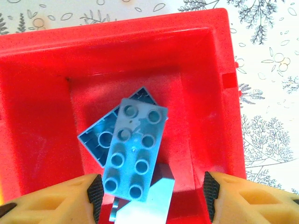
Cam view up-or-down from the gripper axis for the red bin at (42, 116)	up
the red bin at (42, 116) depth along approach from fingertips (m)	0.031
the red bin at (42, 116) sideways correction (m; positive means right)	-0.068
